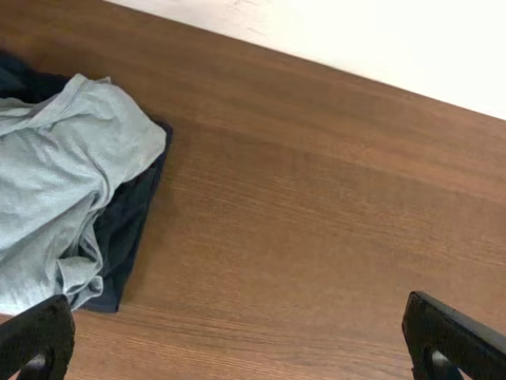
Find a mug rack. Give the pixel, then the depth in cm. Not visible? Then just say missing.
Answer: missing
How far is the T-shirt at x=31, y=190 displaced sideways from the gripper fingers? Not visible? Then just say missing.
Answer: left by 20.0 centimeters
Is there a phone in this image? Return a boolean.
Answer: false
